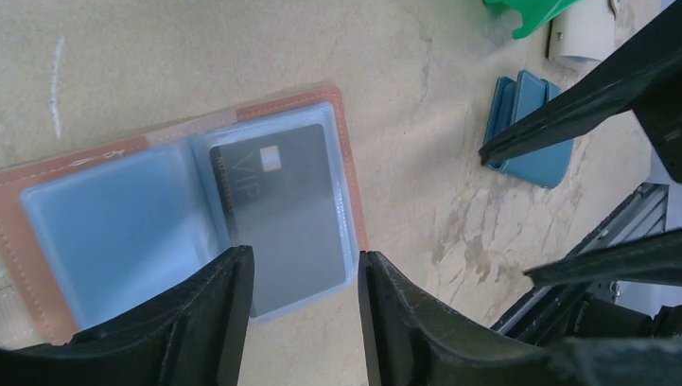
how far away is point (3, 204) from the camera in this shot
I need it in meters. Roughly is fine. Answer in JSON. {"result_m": 0.14}
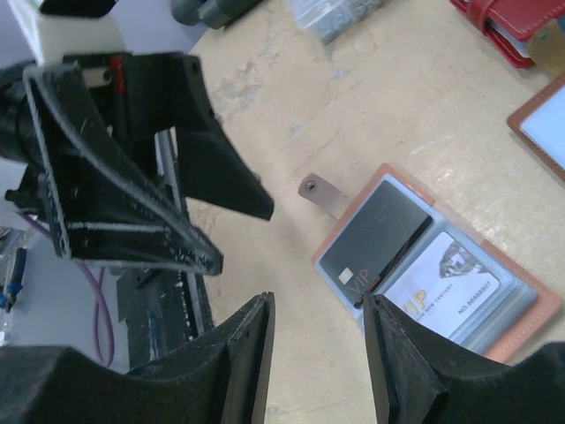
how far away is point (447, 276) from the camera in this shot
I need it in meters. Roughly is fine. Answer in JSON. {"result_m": 0.23}
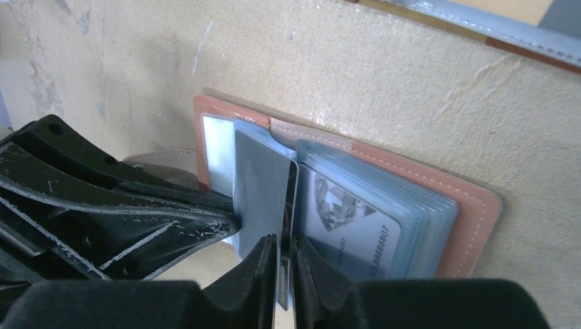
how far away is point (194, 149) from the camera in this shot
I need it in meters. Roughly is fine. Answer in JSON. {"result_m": 0.21}
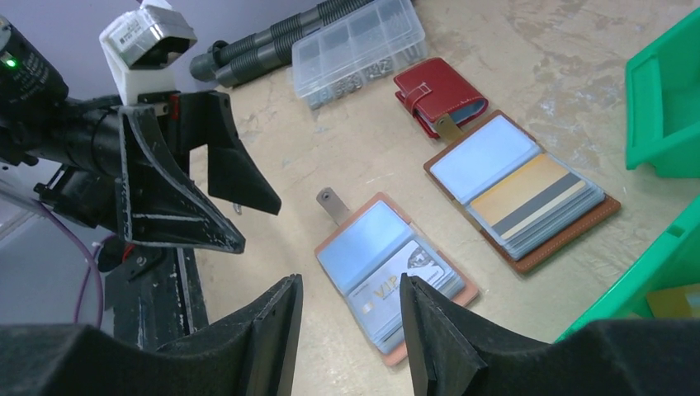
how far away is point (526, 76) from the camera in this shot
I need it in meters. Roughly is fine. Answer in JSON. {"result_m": 0.42}
